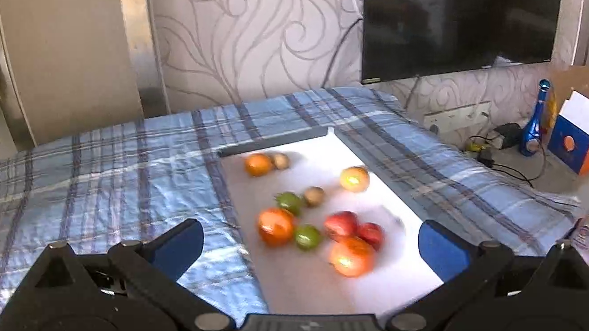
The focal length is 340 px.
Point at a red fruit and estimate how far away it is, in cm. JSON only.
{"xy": [370, 232], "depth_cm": 31.5}
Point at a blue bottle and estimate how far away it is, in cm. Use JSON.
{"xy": [531, 137], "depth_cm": 109.9}
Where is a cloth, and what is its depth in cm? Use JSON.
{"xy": [92, 190], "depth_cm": 42.4}
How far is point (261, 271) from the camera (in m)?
0.304
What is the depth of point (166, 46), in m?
0.650
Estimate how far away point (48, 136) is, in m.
0.569
